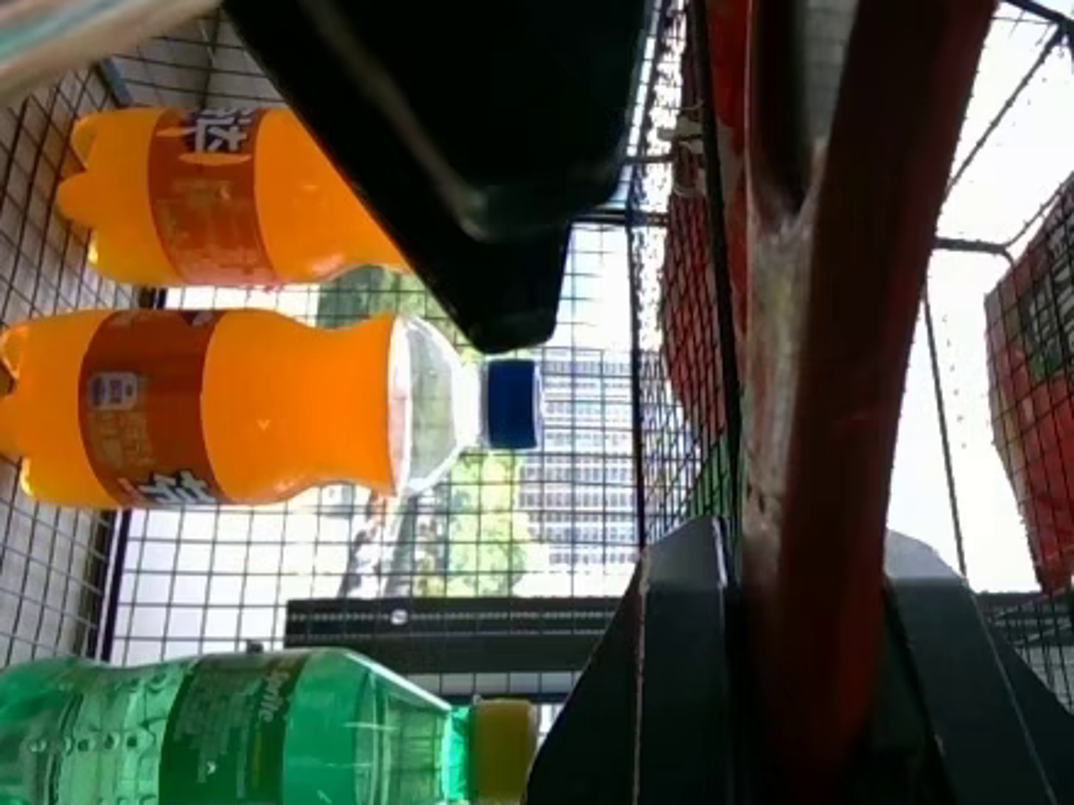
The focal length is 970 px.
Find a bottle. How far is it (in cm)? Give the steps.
Pixel: (142, 408)
Edge pixels: (258, 311), (258, 501)
Span in pixels = 501 - 311 = 190 px
Physical span ~ 5.9 cm
Depth = focal length * physical span / span in pixels = 970 * 5.9 / 190 = 30.1 cm
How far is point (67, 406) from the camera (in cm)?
27.6
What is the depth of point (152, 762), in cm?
24.2
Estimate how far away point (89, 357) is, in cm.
27.8
